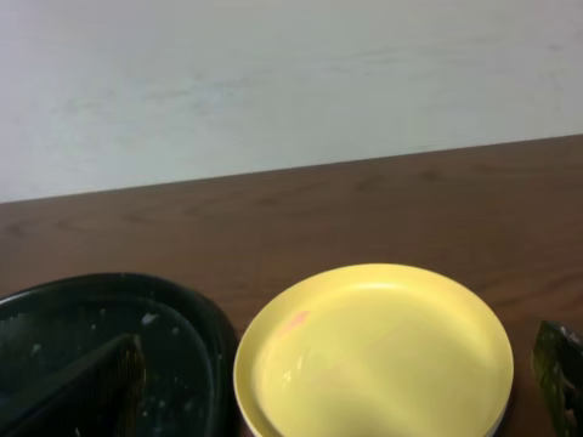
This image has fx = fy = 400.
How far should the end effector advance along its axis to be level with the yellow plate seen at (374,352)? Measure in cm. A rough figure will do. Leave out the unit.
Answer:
15
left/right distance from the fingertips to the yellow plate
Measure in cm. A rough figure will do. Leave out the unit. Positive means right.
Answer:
+3
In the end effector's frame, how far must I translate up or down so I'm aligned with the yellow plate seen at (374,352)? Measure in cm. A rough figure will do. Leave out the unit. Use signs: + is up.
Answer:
-14
